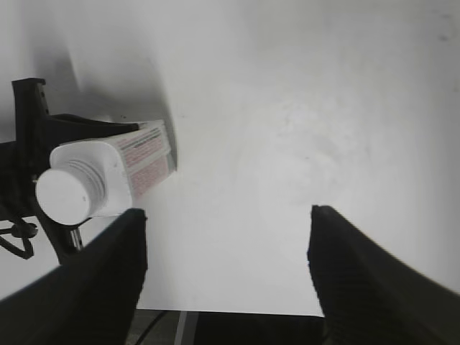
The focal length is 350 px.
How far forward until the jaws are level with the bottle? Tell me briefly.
The bottle: 11.5 cm.
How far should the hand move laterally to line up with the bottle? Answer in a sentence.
It's 8.7 cm to the left.
